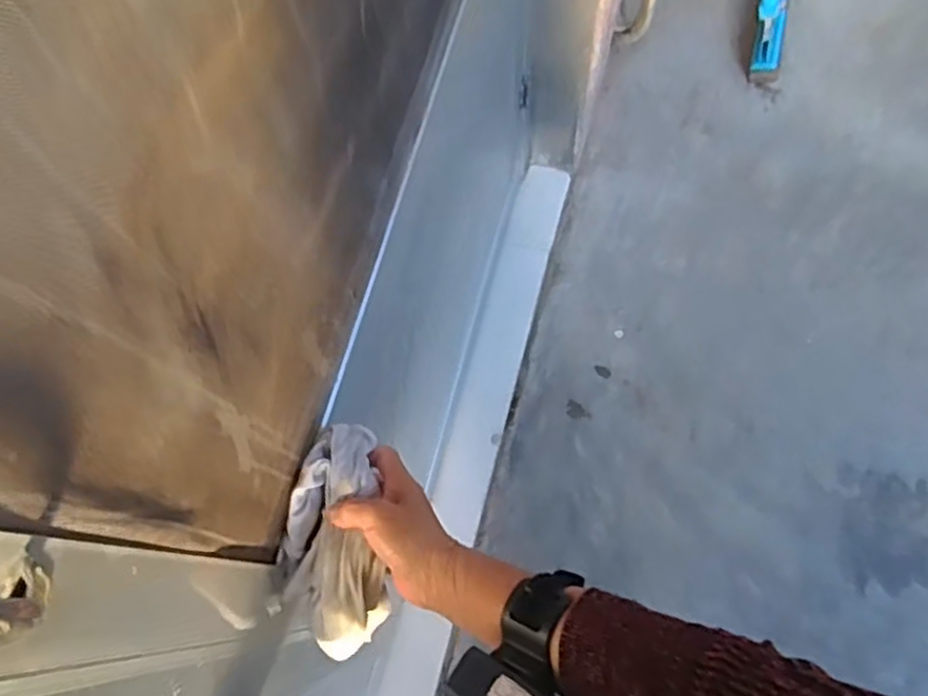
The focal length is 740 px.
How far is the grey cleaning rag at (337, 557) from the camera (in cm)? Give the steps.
Endpoints: (324, 430), (344, 661)
Actual size ≈ 18.1 cm
Apparent size = √((344 − 324)² + (661 − 430)²) = 232 px
Distance = focal length × actual size / apparent size = 740 × 18.1 / 232 = 57.7 cm
